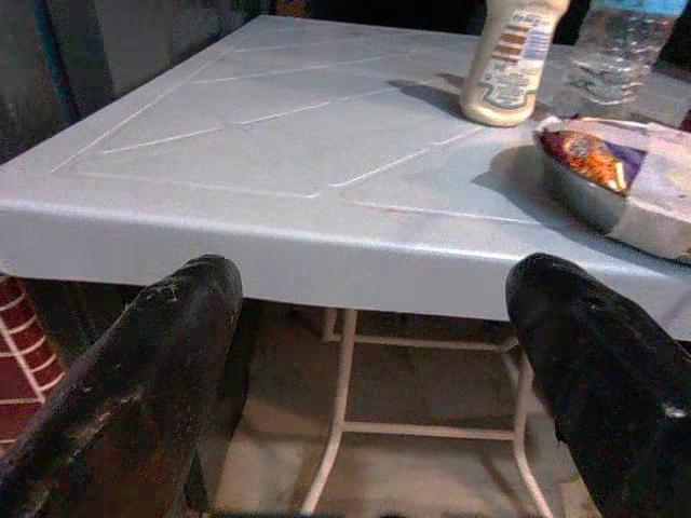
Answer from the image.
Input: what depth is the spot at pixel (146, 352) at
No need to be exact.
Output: 0.06 meters.
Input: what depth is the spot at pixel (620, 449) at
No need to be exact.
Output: 0.06 meters.
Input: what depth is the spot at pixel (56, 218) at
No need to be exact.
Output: 0.20 meters.
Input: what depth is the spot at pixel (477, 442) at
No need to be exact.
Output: 0.91 meters.
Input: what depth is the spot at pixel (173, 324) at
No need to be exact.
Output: 0.07 meters.
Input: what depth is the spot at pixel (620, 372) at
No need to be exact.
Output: 0.06 meters.
